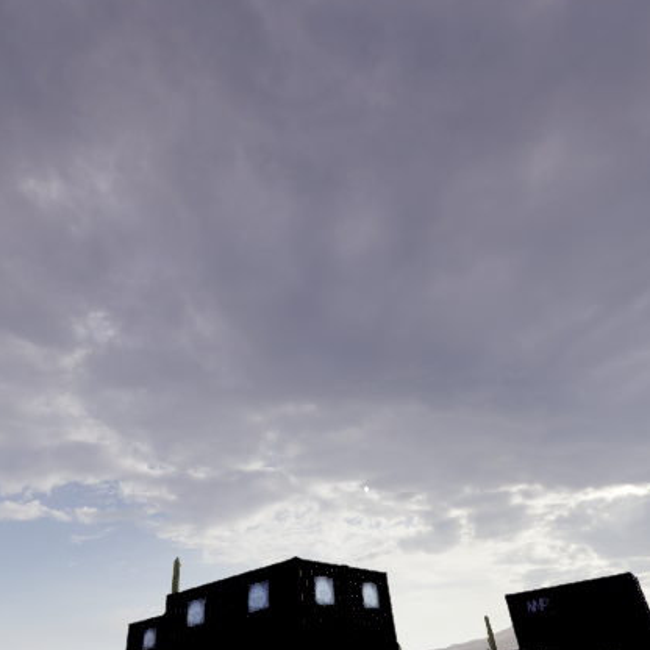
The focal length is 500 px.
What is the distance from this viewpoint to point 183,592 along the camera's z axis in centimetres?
1621

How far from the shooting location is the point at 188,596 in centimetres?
1602

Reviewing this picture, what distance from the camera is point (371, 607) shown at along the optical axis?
15673 mm

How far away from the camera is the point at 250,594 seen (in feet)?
47.3

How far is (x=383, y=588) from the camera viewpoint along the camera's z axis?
54.7ft

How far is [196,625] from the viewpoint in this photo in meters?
15.2

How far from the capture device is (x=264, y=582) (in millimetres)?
14310

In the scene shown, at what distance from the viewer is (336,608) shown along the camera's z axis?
14422 mm
